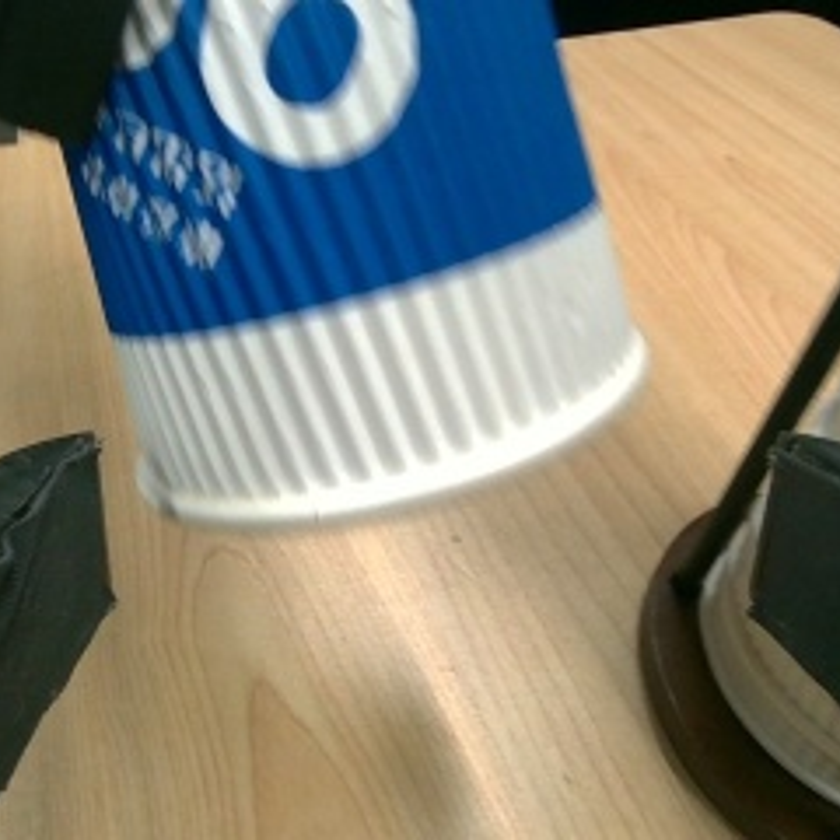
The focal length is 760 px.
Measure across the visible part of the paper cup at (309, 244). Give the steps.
Actual size ≈ 5.4 cm
Edges: (104, 291), (589, 181)
Size in the image = sqrt((589 - 104)^2 + (291 - 181)^2) = 497 px
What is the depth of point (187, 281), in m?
0.08
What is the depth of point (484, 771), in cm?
17.4
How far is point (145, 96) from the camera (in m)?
0.07
